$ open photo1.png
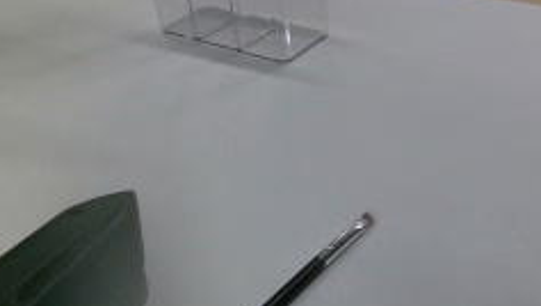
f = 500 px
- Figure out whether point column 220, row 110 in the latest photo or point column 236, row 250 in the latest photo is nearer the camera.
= point column 236, row 250 in the latest photo
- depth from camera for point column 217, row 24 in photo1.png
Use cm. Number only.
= 36.9
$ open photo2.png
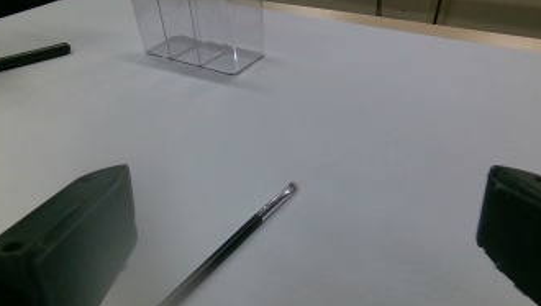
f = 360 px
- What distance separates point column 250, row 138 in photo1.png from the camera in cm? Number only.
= 28.2
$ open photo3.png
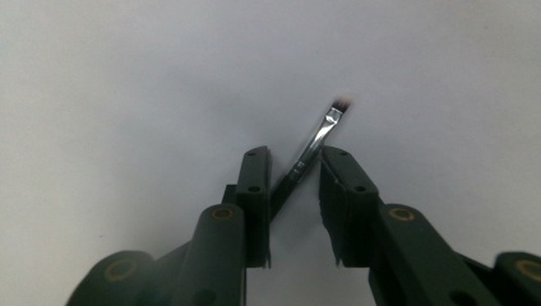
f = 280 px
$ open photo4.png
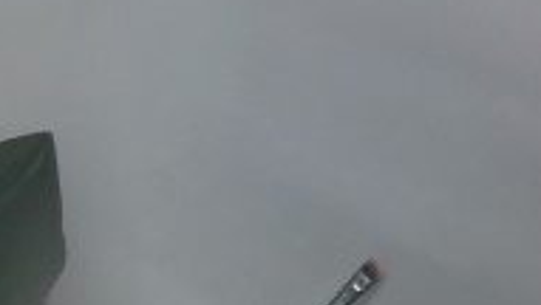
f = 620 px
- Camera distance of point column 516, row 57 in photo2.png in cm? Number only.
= 35.0
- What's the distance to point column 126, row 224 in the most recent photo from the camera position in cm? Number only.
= 18.7
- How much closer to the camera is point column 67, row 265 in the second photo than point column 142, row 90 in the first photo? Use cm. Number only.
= 28.1
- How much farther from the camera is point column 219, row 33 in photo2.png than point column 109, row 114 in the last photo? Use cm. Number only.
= 11.4
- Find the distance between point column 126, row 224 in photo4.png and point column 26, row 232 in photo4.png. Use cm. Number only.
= 10.7
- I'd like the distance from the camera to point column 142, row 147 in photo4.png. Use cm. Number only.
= 20.1
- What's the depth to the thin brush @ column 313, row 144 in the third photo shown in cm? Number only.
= 10.8
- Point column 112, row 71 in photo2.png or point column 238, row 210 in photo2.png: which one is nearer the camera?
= point column 238, row 210 in photo2.png
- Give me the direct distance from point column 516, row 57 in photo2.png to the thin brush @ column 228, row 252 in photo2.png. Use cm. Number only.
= 34.5
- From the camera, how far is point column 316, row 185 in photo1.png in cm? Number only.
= 24.3
